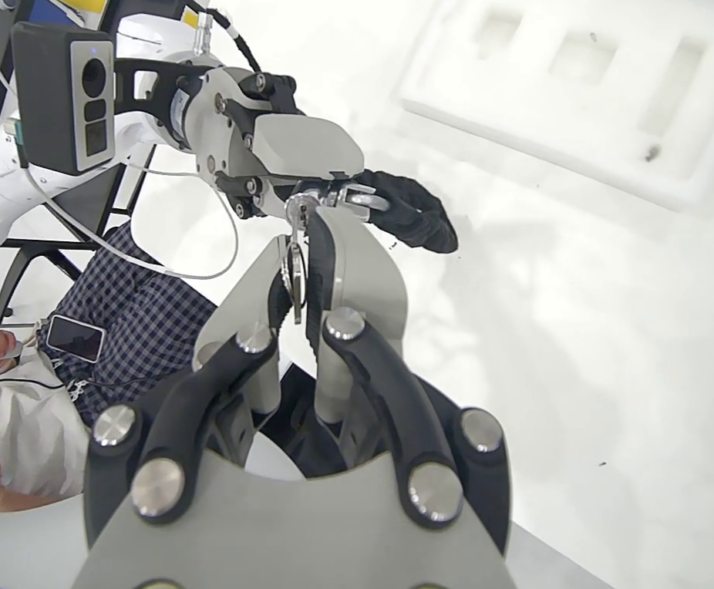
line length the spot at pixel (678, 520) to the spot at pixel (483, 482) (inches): 19.0
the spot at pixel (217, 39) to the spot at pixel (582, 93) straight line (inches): 21.3
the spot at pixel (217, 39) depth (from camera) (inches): 20.9
